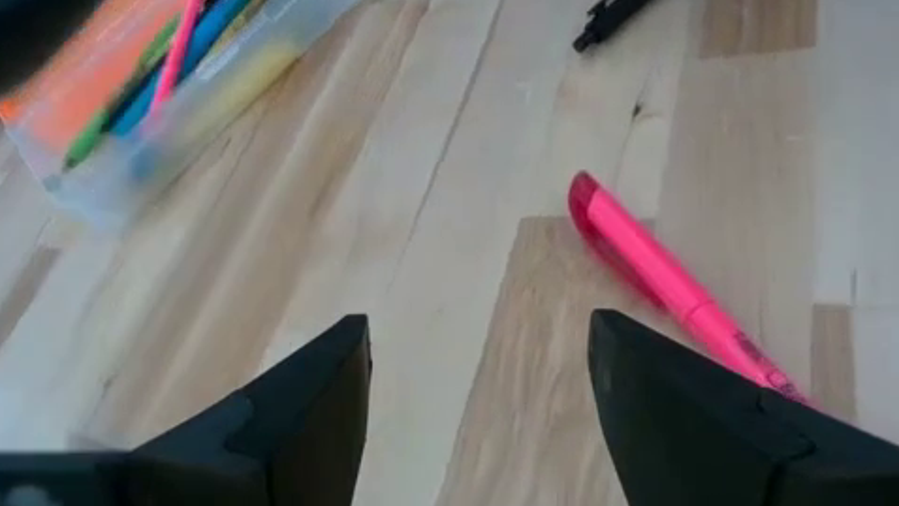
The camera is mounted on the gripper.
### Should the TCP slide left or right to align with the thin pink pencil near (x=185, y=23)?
left

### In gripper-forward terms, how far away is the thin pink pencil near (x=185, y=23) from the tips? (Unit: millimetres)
286 mm

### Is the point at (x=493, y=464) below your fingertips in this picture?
yes

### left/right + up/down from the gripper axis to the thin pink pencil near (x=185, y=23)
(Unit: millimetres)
left 156 mm, up 51 mm

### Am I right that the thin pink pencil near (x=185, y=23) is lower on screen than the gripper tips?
no

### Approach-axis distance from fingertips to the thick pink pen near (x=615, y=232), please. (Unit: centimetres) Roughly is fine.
8 cm

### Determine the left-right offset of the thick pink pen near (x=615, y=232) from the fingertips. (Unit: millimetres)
right 47 mm

